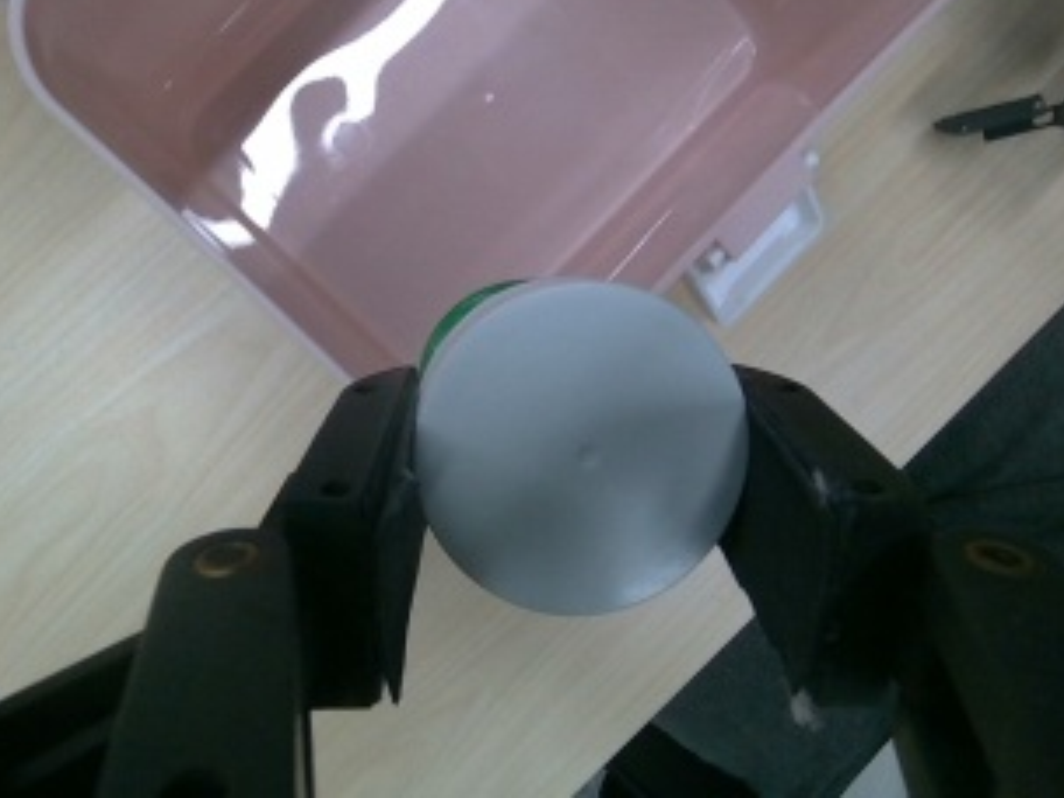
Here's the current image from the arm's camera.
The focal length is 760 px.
How wide does the can seen at <575, 446> measure? -> 3.9 centimeters
At what distance from the camera does the can seen at <575, 446> appear? -> 8.9 centimeters
